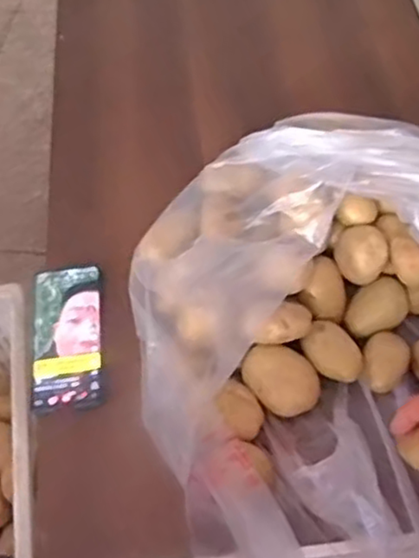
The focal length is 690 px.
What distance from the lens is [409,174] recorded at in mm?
675

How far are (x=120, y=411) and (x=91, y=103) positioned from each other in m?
0.409

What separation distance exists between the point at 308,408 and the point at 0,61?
1.091m

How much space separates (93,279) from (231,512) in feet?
1.016

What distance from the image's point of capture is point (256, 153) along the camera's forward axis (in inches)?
29.86

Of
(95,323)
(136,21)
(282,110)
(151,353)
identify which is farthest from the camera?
(136,21)

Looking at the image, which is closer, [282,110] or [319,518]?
[319,518]

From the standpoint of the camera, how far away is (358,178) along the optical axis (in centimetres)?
67.7

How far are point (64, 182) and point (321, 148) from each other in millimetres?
325

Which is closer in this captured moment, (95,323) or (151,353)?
(151,353)

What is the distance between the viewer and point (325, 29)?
985 millimetres

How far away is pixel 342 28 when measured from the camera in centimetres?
99.1

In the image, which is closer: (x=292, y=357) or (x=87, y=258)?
(x=292, y=357)

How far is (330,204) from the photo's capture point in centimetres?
67.4

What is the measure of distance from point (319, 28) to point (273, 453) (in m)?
0.634

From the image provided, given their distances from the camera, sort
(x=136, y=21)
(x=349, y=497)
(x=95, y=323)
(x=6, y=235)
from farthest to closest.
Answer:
(x=6, y=235) > (x=136, y=21) > (x=95, y=323) > (x=349, y=497)

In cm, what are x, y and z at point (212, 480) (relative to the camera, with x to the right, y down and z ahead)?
(0.2, 16.6, 57.2)

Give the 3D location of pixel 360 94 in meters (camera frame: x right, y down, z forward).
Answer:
(0.200, -0.245, 0.900)

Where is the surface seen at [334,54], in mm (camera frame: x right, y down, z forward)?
(178, -319, 963)

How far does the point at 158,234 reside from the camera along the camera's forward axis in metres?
0.748

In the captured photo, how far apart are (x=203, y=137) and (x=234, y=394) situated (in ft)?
1.223

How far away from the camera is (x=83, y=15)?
0.974m

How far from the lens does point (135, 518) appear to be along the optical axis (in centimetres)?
66.3
